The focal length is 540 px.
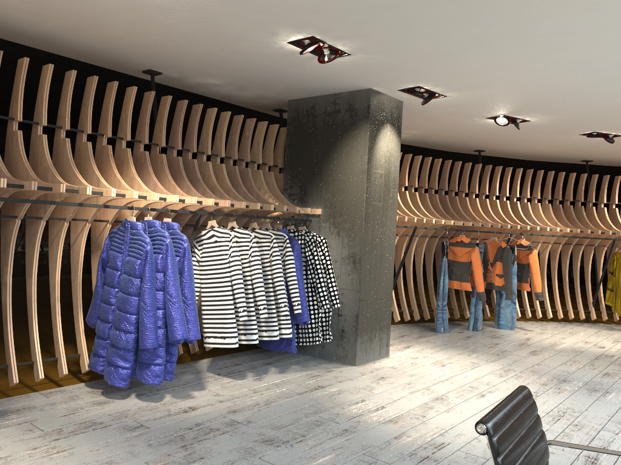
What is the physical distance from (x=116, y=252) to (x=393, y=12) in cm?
266

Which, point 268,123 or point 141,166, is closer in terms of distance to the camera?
point 141,166

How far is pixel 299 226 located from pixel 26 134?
706 cm

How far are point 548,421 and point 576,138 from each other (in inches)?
184

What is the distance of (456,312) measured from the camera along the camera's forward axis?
27.0 feet

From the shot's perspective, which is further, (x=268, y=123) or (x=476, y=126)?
(x=268, y=123)

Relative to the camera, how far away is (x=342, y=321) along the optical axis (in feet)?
17.9

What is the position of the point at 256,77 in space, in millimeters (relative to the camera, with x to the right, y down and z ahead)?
(-526, -1412, 5212)

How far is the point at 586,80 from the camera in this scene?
470 centimetres

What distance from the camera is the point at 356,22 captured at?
12.0 ft

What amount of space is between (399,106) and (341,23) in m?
2.21

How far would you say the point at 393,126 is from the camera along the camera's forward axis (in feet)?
18.8

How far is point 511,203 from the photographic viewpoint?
8958 mm

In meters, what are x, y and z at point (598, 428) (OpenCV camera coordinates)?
(2.11, 1.51, 3.94)

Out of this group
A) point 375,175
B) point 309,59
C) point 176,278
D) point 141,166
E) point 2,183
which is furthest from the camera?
point 375,175

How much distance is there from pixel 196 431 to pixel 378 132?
3.37 metres

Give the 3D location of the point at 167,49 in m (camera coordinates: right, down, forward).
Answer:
(-1.20, -1.46, 4.51)

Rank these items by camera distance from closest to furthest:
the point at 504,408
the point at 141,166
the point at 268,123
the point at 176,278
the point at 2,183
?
the point at 504,408 → the point at 2,183 → the point at 176,278 → the point at 141,166 → the point at 268,123

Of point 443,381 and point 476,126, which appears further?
point 476,126

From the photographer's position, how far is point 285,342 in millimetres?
5242

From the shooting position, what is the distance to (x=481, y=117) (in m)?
6.39

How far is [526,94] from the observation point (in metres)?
5.26

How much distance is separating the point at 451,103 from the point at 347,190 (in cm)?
153
